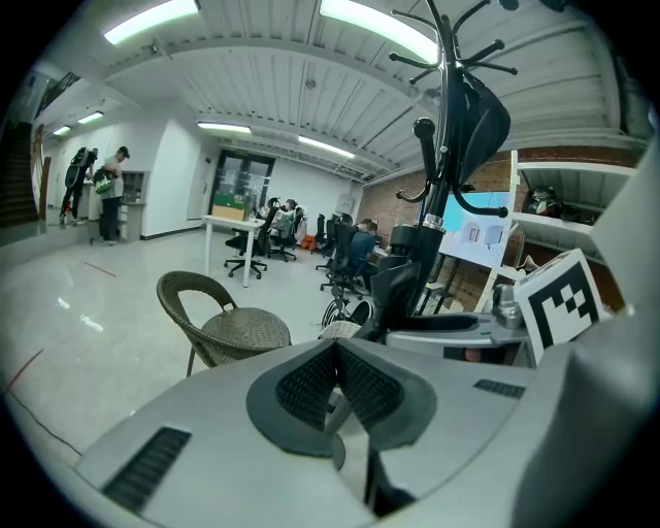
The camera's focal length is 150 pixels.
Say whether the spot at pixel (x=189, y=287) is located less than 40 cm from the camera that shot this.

no

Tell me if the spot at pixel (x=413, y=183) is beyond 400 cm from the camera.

no

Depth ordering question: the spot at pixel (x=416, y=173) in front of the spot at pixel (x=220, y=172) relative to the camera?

yes

